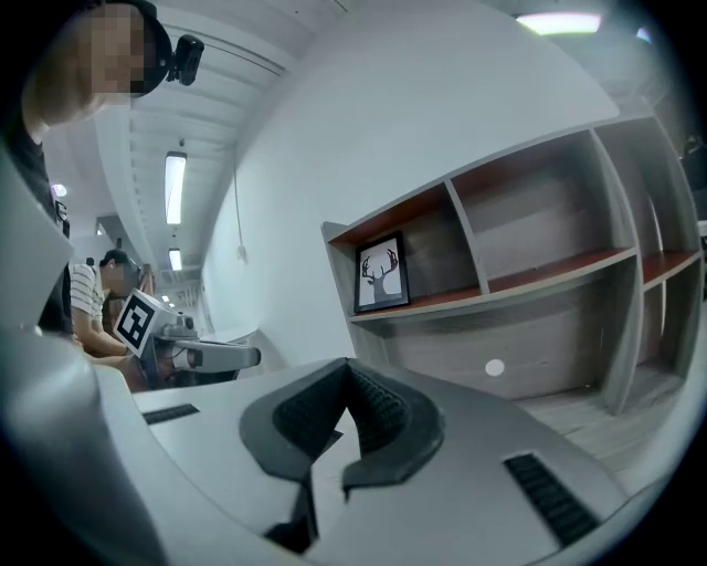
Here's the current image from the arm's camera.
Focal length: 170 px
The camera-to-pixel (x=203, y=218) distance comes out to 225 centimeters.
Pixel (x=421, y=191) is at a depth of 28 centimeters.
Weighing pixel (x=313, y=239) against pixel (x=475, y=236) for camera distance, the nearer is pixel (x=475, y=236).
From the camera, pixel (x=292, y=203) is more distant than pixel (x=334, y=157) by 18 centimeters.
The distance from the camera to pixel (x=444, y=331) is 40 centimeters.
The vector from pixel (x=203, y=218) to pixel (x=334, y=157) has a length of 310 centimeters.
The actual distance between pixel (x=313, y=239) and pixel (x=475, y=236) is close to 57 centimeters.
